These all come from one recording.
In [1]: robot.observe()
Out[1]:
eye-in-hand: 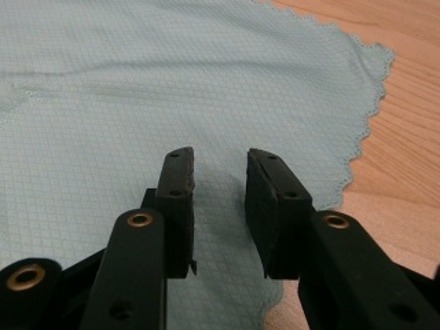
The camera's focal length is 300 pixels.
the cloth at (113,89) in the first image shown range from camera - 5.3 inches
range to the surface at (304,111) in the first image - 5.5 inches
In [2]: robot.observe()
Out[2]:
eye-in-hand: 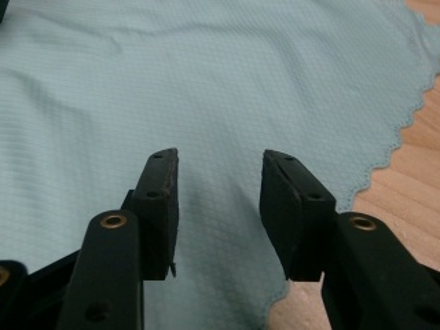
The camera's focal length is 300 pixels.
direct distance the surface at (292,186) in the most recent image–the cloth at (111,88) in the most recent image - 4.2 inches
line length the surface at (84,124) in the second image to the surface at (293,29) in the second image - 4.9 inches
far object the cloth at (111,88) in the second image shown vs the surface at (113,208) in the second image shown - The cloth at (111,88) in the second image shown
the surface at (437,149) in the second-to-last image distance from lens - 5.3 inches
